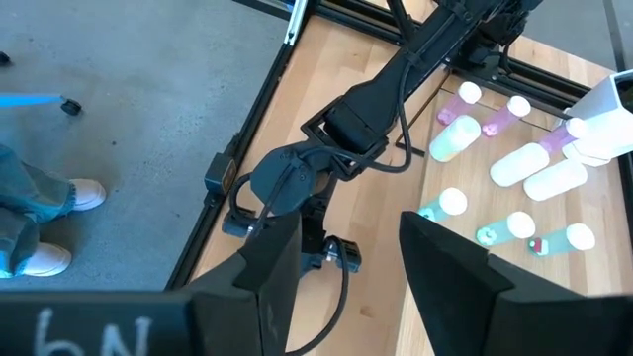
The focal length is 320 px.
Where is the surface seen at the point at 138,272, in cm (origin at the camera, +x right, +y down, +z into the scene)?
(-63.3, 34.5, 115.0)

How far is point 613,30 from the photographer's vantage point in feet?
7.24

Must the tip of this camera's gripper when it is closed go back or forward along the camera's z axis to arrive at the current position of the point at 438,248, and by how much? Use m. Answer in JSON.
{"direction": "back", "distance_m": 0.030}

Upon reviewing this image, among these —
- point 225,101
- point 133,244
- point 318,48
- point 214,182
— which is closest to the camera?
point 214,182

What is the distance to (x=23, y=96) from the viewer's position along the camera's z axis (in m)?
1.25

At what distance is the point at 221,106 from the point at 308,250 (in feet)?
4.20

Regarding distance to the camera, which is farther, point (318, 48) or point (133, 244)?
point (133, 244)

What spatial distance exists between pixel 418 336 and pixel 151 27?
183.2 centimetres

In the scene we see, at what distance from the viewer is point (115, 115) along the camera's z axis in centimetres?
138.2

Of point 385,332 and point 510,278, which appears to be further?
point 385,332

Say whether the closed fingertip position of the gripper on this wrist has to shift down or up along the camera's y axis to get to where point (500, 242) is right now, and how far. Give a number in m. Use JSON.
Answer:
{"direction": "down", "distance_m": 0.057}

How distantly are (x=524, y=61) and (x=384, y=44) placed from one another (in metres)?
0.34

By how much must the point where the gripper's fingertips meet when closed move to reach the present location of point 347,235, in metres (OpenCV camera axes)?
(0.041, 0.073, 0.389)

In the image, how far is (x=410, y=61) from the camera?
33.0 cm

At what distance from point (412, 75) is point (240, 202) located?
30.3 cm

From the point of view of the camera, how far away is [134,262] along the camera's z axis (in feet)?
3.81

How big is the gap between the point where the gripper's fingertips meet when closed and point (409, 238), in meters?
0.02

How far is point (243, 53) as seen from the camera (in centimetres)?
163.3

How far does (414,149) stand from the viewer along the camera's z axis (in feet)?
1.92

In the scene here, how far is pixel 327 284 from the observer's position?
18.21 inches

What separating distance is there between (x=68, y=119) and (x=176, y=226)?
0.67 metres

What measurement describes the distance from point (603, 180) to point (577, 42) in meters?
2.05

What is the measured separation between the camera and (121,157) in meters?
1.31

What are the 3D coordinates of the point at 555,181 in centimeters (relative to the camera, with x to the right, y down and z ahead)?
(28.3, 0.6, 37.3)

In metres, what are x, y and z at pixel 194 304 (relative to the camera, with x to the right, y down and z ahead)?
(-0.015, 0.015, 0.039)

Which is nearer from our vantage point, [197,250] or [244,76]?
[197,250]

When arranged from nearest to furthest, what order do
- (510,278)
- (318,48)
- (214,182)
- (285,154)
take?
(510,278) < (285,154) < (214,182) < (318,48)
